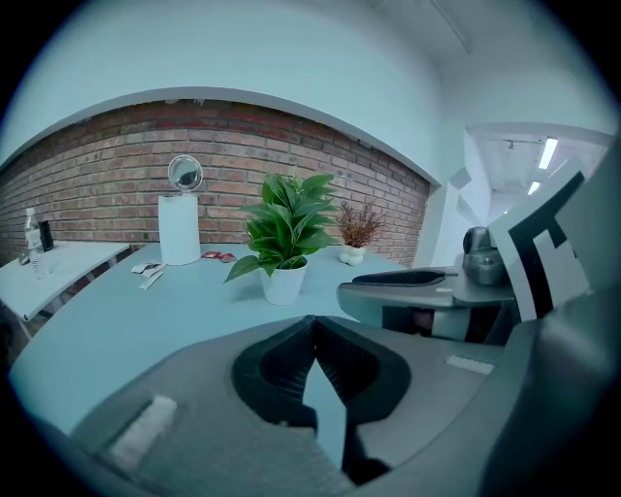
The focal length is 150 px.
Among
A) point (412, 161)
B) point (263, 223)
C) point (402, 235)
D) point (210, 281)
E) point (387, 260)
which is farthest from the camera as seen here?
point (402, 235)

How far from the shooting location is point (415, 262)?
136.5 centimetres

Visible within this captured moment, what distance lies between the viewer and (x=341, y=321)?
3.68 inches

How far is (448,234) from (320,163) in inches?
61.65

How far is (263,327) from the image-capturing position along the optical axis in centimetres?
8.1

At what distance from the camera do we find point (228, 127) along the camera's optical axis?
1.593 ft

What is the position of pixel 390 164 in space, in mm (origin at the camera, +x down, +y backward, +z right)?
(-593, -903, 565)

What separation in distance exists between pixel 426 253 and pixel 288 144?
1537 mm

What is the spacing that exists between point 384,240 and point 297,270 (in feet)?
3.31

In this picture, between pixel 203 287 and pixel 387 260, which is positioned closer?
pixel 203 287

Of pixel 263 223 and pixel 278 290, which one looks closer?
pixel 263 223

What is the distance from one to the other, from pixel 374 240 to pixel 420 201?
0.71m

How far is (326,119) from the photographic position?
22.34 inches

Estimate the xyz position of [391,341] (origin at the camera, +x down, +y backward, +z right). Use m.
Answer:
(0.049, -0.063, 0.041)

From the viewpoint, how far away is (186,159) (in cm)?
35.6

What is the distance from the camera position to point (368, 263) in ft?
2.08

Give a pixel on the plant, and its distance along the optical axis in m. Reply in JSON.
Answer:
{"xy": [285, 219], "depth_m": 0.217}

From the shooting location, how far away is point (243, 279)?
37.0 centimetres
